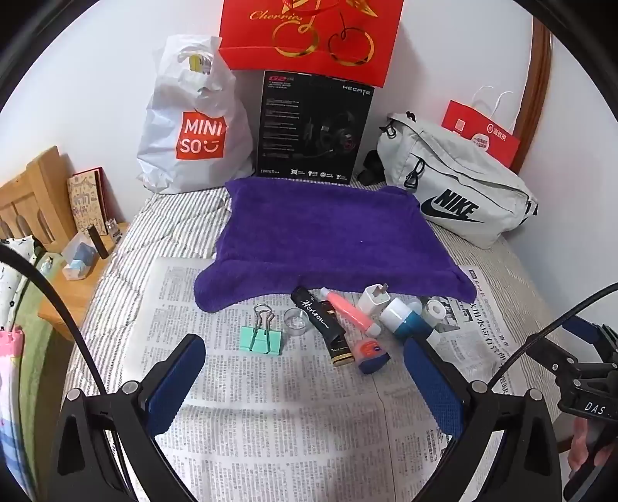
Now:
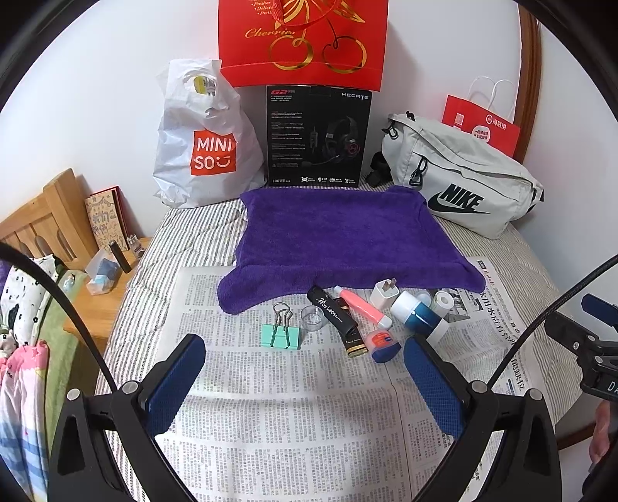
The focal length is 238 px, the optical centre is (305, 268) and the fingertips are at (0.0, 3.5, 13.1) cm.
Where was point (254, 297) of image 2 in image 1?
[233, 295]
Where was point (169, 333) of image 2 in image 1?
[140, 330]
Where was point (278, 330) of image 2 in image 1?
[259, 334]
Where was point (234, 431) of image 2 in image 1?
[209, 443]
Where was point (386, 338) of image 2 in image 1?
[375, 347]
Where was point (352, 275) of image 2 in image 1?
[341, 277]
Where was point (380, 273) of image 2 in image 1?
[370, 277]
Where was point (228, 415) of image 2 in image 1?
[202, 425]
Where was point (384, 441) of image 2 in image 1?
[369, 457]
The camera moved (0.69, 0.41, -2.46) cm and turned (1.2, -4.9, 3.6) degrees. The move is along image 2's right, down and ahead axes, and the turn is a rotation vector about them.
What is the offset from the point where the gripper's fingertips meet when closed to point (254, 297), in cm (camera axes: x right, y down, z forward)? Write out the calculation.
Match in image 1: (233, 295)
Lens distortion: small
With the camera's turn undone = (233, 295) rotated by (-1.2, 4.9, -3.6) degrees = (256, 303)
Shift in y = 303 − 297 = 6 px, too small to triangulate
Depth ≈ 29.6 cm
Right of the camera ≈ -6.5 cm
Down from the camera ≈ 3.7 cm
Offset = (right, down, depth) − fingertips = (-6.5, 3.7, 29.6) − (0.0, 3.5, 13.1) = (-6.5, 0.2, 16.5) cm
Is that point where the fingertips would close? no
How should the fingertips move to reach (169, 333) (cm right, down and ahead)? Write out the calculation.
Match in image 1: (140, 330)
Lens distortion: too large to triangulate
Depth ≈ 25.7 cm
Right of the camera ≈ -17.2 cm
Down from the camera ≈ 8.3 cm
Offset = (right, down, depth) − fingertips = (-17.2, 8.3, 25.7) − (0.0, 3.5, 13.1) = (-17.2, 4.8, 12.6) cm
Is that point where the fingertips would close? no
